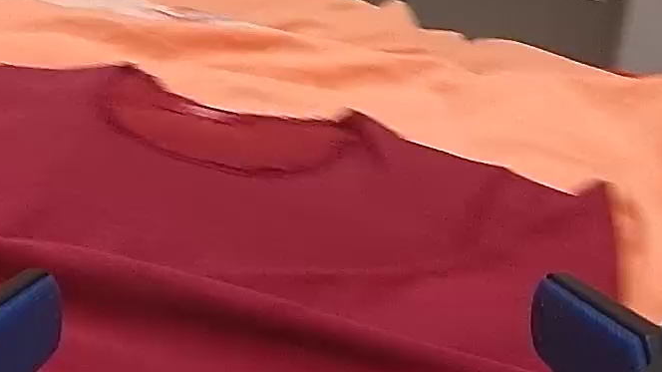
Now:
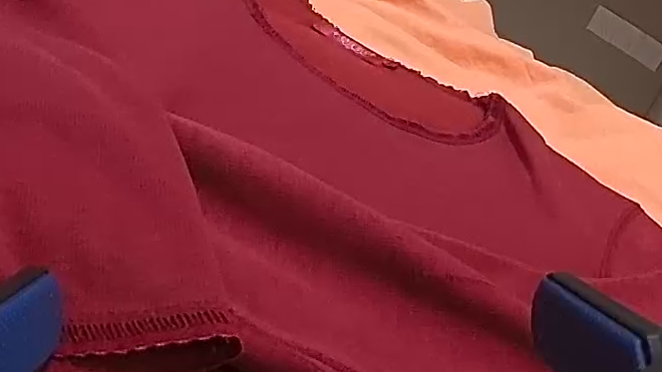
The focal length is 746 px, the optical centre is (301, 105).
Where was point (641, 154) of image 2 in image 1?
[532, 107]
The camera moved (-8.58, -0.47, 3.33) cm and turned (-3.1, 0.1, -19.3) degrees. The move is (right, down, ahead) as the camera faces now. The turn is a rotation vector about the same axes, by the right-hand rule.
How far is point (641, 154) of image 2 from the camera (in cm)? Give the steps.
Match in image 1: (532, 107)
Lens distortion: too large to triangulate
Depth by eye ≈ 52.9 cm
